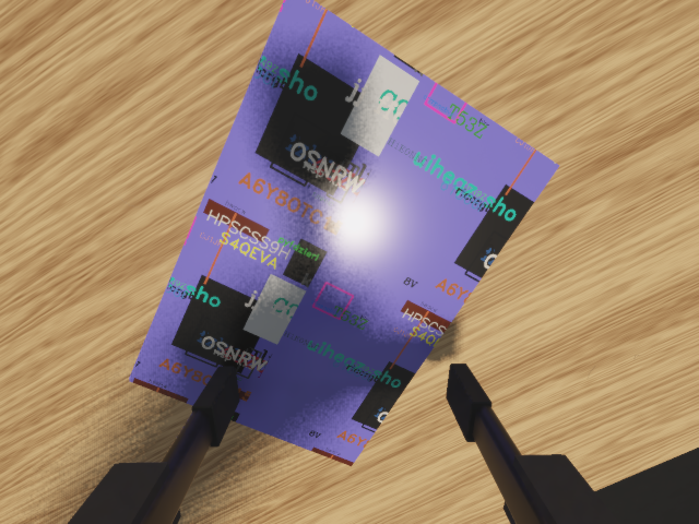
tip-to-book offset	left by 0in, up by 3in, forward by 0in
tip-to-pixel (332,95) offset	left by 0in, up by 5in, forward by 0in
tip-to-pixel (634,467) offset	right by 8in, down by 4in, forward by 1in
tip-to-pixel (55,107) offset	left by 5in, up by 5in, forward by 1in
